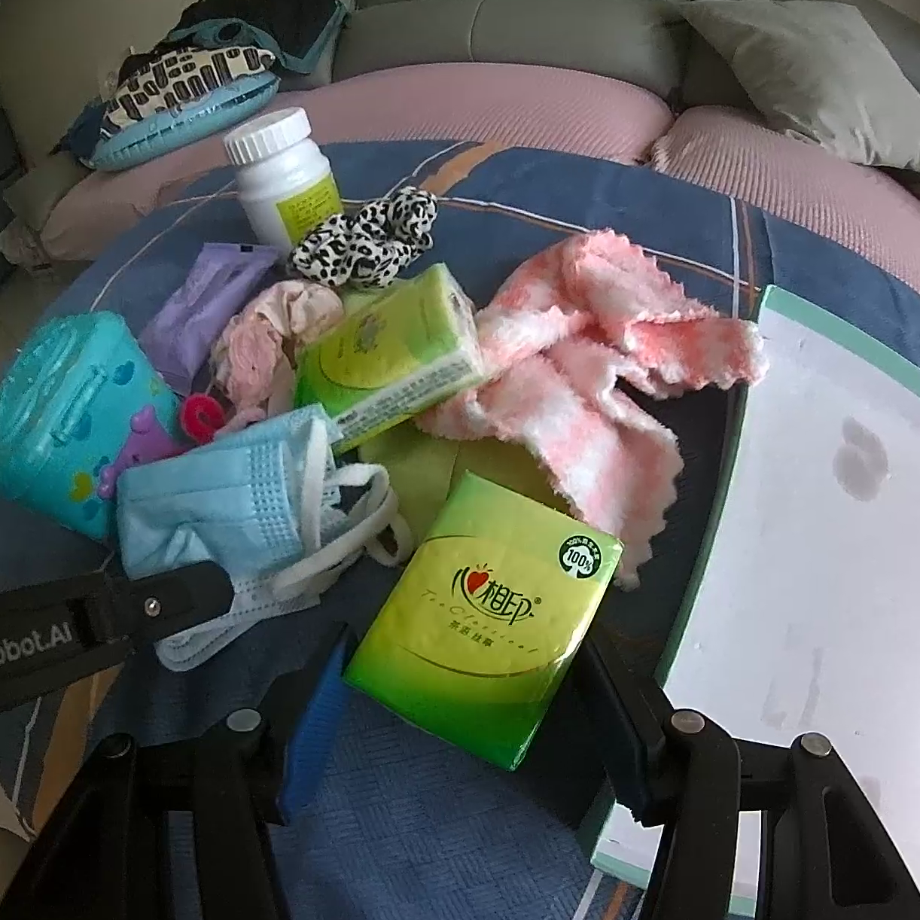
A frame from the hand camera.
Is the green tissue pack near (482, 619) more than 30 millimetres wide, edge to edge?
Yes
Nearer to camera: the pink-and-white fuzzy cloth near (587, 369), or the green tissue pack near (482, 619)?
The green tissue pack is closer to the camera.
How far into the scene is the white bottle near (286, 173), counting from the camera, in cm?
Its depth is about 19 centimetres.
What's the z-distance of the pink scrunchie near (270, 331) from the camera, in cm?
Around 16 centimetres.
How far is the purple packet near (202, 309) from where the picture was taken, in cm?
Approximately 20 centimetres.
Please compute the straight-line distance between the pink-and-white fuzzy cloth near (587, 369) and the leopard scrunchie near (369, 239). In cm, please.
approx 12 centimetres
